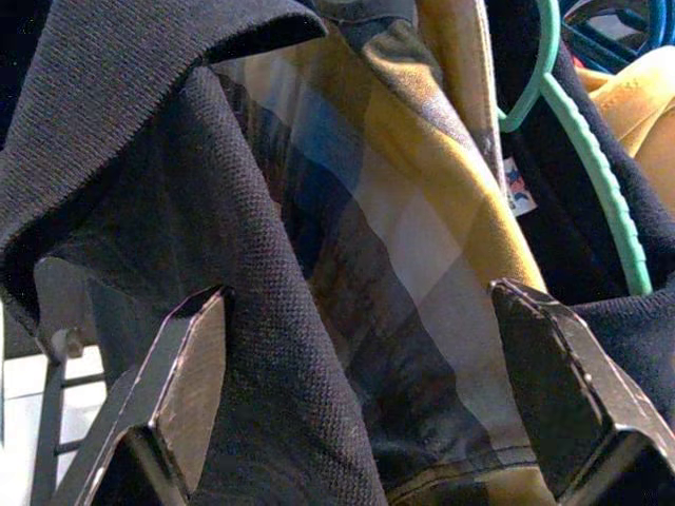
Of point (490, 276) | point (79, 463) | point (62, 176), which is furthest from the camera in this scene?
point (490, 276)

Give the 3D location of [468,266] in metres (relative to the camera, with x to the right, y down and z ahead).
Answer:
(0.041, 0.004, 0.136)

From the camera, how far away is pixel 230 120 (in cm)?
9.6

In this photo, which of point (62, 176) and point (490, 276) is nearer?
point (62, 176)

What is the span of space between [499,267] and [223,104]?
0.291ft

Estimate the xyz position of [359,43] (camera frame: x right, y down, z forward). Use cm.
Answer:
(0.6, -6.8, 13.8)

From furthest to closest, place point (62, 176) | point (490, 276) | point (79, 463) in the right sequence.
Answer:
point (490, 276)
point (62, 176)
point (79, 463)

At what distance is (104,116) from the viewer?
0.304ft

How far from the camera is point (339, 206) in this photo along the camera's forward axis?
178mm

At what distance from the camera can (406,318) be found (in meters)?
0.16

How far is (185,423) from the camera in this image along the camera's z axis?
7.4cm

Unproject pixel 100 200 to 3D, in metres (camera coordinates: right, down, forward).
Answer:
(-0.064, -0.014, 0.114)

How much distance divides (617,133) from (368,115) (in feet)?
0.35

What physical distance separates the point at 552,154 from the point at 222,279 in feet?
0.48

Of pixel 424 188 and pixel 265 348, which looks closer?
pixel 265 348

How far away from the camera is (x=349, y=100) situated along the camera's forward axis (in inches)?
6.03

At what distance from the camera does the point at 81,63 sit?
93 millimetres

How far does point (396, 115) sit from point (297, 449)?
0.334 ft

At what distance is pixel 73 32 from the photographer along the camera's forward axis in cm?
9.3

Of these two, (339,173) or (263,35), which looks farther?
(339,173)

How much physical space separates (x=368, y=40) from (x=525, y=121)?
86 mm

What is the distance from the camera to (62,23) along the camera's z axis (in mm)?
93

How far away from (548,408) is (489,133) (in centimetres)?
9.0
